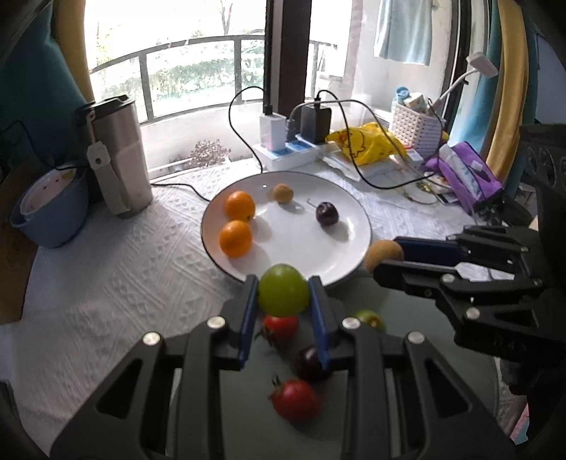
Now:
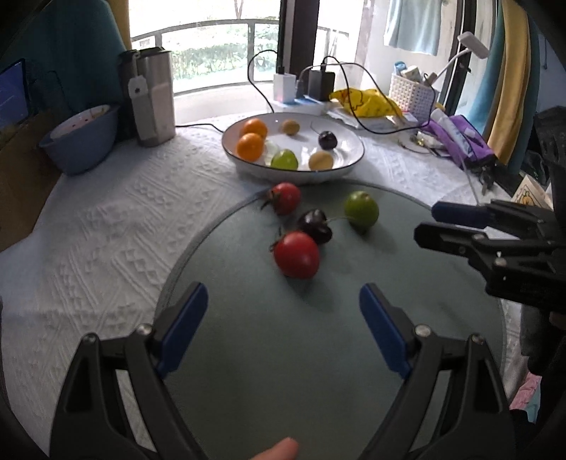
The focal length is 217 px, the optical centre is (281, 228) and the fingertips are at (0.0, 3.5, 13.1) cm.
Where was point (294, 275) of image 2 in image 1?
[294, 420]
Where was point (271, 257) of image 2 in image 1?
[270, 404]
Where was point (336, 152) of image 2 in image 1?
[337, 229]
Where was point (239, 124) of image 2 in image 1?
[222, 198]
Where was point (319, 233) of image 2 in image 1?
[320, 376]
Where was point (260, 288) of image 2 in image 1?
[263, 431]
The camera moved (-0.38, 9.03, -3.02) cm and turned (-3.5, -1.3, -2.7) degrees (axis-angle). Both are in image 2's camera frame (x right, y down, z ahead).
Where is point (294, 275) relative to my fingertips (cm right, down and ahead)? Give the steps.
In image 1: (294, 420)
Lens distortion: too large to triangulate
Estimated depth: about 13.9 cm
Right of the camera = (x - centre x) * depth / focal length = (294 - 281) * 13.9 / 217 = 0.8 cm
Down from the camera = (y - centre y) * depth / focal length = (275 - 228) * 13.9 / 217 = 3.0 cm
From the fingertips = (right, down, depth) - fingertips = (0.8, 3.0, 13.9) - (0.0, 3.5, 13.1) = (0.8, -0.5, 0.8) cm
If I closed now, would that point be between the fingertips? maybe
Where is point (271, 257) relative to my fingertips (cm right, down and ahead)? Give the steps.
In image 1: (270, 404)
Lens distortion: too large to triangulate
Estimated depth: about 16.3 cm
Right of the camera = (x - centre x) * depth / focal length = (271 - 281) * 16.3 / 217 = -0.8 cm
Down from the camera = (y - centre y) * depth / focal length = (257 - 228) * 16.3 / 217 = 2.2 cm
From the fingertips = (right, down, depth) - fingertips = (-0.8, 2.2, 16.3) - (0.0, 3.5, 13.1) = (-0.8, -1.3, 3.2) cm
If I closed now, would that point be between the fingertips? no
